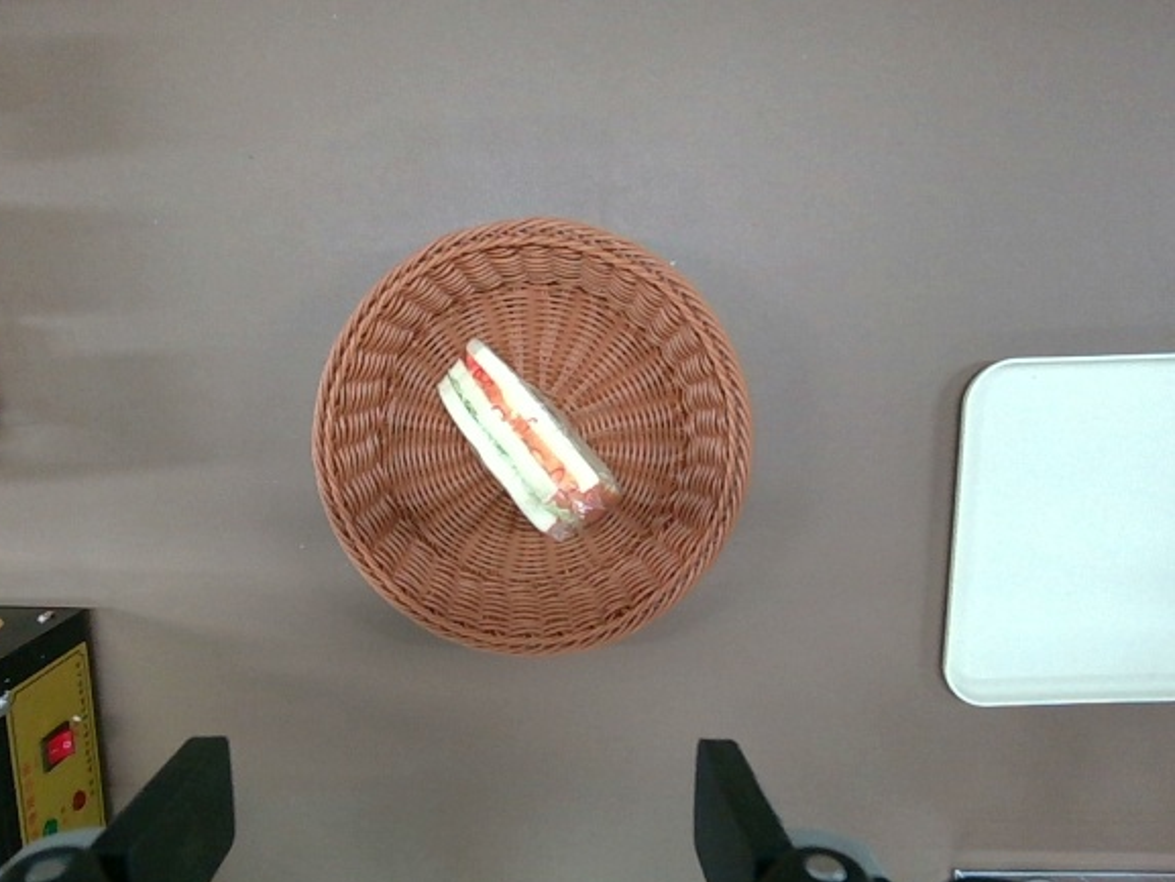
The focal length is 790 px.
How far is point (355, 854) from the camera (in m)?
0.653
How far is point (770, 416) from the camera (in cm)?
57.8
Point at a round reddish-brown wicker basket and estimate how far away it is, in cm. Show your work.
Position in the image: (361, 538)
Opposite edges: (317, 473), (747, 401)
Apparent span = √((747 − 317)² + (473 − 401)²) = 436 px
Physical span ≈ 29.1 cm
Distance from the camera = focal length × physical span / apparent span = 790 × 29.1 / 436 = 52.7 cm
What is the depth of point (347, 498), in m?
0.545
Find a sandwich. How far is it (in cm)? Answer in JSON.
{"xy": [524, 436], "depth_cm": 48.3}
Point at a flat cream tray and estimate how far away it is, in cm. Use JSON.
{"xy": [1076, 526], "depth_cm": 58.7}
